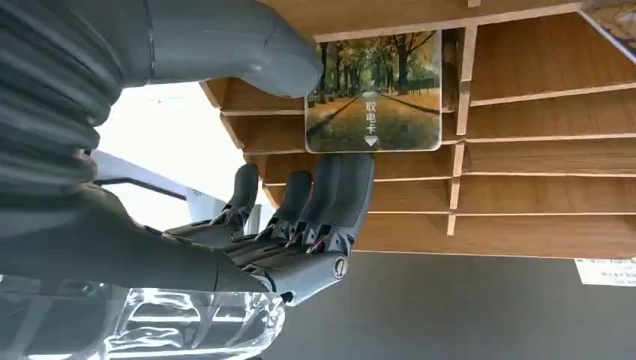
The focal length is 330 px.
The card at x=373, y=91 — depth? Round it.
The range from the camera to the card at x=373, y=91 is 5 inches.
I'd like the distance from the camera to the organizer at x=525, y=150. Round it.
The organizer at x=525, y=150 is at a depth of 6 inches.
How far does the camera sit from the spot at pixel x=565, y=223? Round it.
From the lens, the spot at pixel x=565, y=223 is about 7 inches away.
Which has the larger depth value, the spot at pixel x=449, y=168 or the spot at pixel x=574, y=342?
For the spot at pixel x=449, y=168 versus the spot at pixel x=574, y=342, the deeper object is the spot at pixel x=574, y=342.
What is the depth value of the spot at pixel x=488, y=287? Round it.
The depth at the spot at pixel x=488, y=287 is 11 inches.
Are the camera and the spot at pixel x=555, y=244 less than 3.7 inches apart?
No.
